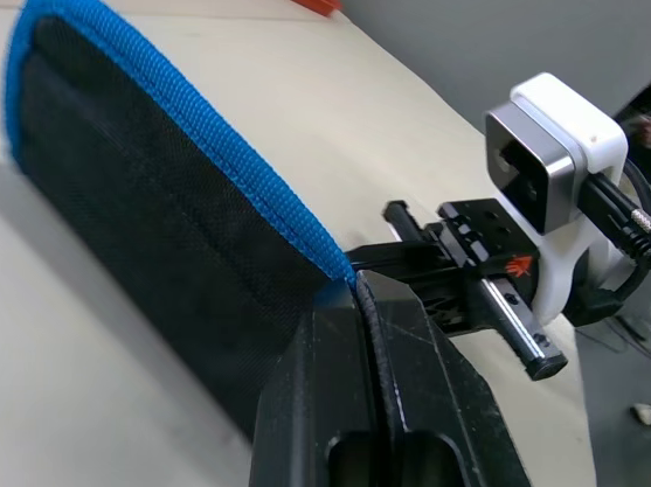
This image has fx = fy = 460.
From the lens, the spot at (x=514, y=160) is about 175 millimeters away.
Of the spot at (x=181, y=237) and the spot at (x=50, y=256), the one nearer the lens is the spot at (x=181, y=237).
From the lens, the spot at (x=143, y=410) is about 143 millimeters away.
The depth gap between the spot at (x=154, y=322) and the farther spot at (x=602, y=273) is 55 millimeters.
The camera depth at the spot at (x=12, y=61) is 143 millimeters.
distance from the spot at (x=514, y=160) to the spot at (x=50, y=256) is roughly 173 millimeters
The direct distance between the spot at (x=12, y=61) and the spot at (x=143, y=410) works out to 119 millimeters.
